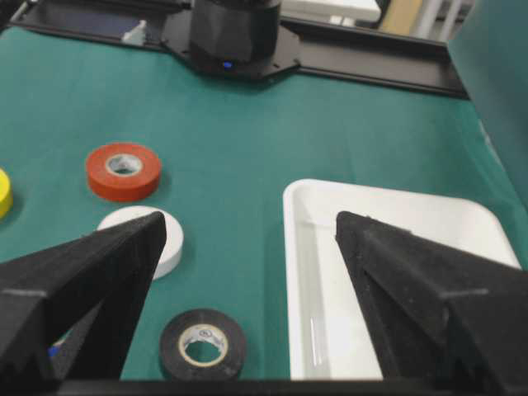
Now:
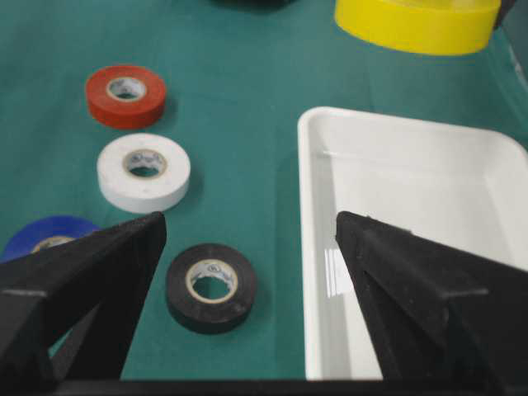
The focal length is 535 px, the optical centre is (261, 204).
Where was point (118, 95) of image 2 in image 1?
[116, 170]
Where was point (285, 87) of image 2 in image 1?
[272, 162]
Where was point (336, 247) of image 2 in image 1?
[321, 312]
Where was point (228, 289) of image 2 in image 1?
[219, 353]
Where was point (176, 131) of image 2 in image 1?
[169, 203]
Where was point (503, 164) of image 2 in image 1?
[477, 230]
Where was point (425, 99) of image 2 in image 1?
[402, 171]
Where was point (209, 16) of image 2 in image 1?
[200, 97]
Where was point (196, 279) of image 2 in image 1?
[188, 343]
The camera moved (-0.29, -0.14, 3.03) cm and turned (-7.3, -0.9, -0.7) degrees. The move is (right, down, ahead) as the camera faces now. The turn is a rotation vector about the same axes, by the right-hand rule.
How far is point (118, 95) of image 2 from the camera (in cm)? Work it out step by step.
Match in image 1: (116, 170)
Lens distortion: small
With the camera's turn undone = (116, 170) rotated by (7.3, 0.9, 0.7) degrees = (124, 99)
Disparity in x = 124 − 118 = 6 px, too small to triangulate
Depth ≈ 50.4 cm
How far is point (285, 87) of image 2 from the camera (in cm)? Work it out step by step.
Match in image 1: (272, 162)
Lens distortion: small
With the camera's turn undone = (272, 162) rotated by (7.3, 0.9, 0.7) degrees = (282, 93)
Disparity in y = 93 − 87 = 6 px, too small to triangulate
Depth ≈ 57.4 cm
